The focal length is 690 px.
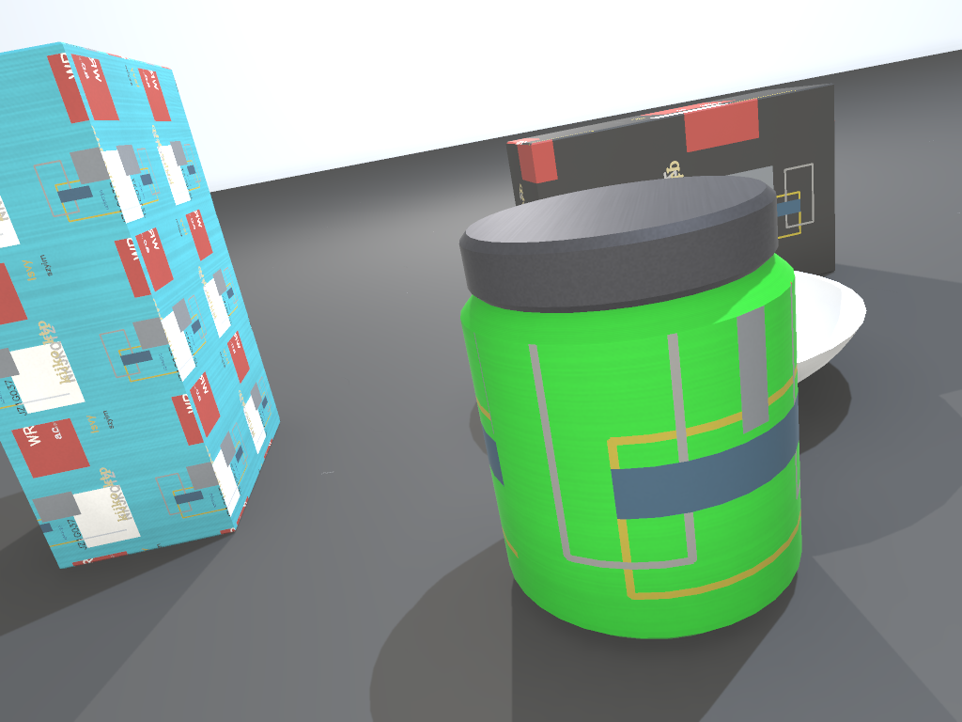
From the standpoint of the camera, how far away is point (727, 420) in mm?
141

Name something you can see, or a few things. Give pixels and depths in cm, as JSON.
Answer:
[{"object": "jar", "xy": [640, 400], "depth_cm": 13.7}]

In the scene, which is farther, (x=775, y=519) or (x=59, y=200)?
(x=59, y=200)

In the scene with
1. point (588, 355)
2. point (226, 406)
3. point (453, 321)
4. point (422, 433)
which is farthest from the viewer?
point (453, 321)

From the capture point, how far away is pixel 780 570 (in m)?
0.162

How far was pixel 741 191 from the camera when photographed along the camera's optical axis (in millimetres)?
149

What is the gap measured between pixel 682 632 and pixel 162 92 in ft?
0.857

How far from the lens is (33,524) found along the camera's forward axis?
0.933ft

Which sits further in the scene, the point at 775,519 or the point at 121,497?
the point at 121,497

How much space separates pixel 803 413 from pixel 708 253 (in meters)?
0.149

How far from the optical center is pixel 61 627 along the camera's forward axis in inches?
8.41

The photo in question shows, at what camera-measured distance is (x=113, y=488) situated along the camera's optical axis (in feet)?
0.780

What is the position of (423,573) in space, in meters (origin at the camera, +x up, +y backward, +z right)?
(-0.064, -0.206, -0.017)

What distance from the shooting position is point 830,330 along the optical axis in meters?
0.274

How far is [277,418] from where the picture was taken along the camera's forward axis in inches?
13.20

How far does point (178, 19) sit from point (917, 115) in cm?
276.7

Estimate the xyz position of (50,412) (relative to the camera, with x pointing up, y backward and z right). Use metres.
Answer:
(-0.017, -0.227, -0.142)

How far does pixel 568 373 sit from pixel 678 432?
0.025 metres
